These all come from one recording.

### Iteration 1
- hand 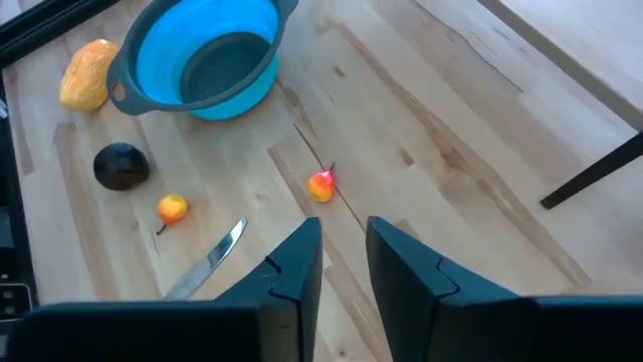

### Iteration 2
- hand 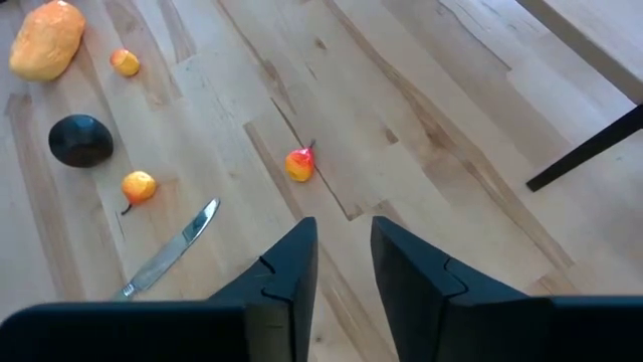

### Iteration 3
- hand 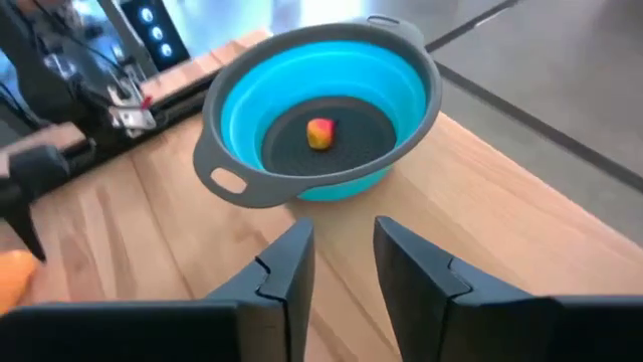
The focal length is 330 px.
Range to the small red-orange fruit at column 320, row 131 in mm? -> 319 millimeters
